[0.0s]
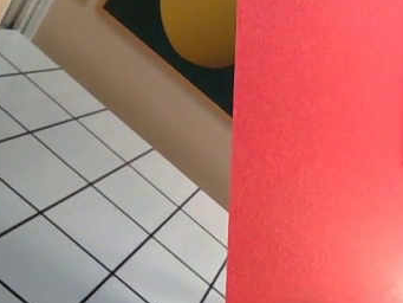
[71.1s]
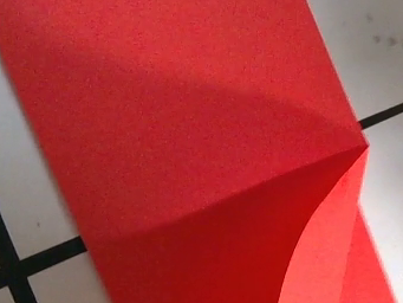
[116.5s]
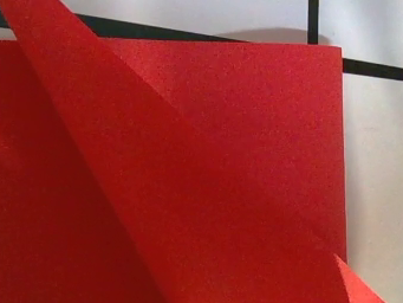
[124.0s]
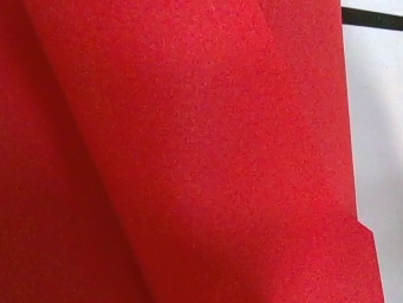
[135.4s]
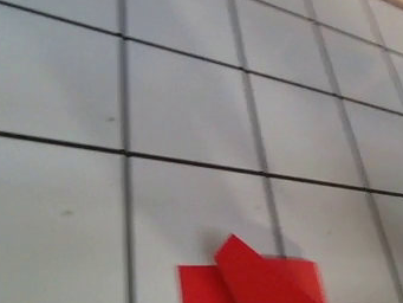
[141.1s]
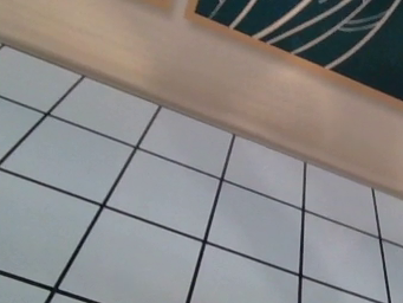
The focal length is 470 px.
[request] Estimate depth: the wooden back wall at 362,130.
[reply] 605 millimeters.
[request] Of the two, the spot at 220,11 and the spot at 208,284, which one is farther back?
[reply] The spot at 220,11.
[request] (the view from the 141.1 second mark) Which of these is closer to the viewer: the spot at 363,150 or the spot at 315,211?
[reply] The spot at 315,211.
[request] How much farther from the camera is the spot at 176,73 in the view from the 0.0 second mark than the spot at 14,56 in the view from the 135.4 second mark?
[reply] 517 millimeters.
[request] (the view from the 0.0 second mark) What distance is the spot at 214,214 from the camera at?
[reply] 741 millimeters.
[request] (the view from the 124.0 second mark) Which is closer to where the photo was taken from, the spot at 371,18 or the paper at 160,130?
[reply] The paper at 160,130.
